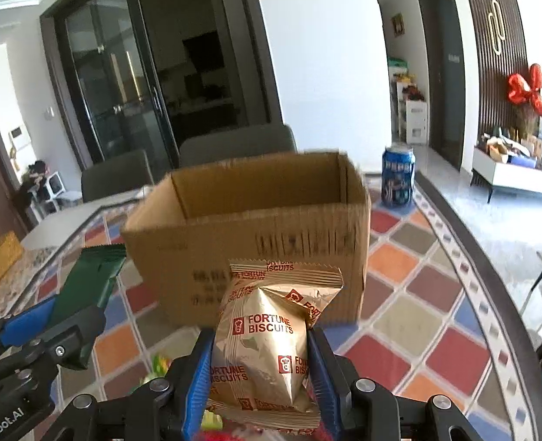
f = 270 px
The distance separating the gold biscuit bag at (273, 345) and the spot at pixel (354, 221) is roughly fourteen centimetres.
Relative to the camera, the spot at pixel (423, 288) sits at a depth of thirty centimetres.
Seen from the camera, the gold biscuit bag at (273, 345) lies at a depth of eight centimetres.
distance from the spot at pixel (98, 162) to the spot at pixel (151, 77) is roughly eighty-one centimetres
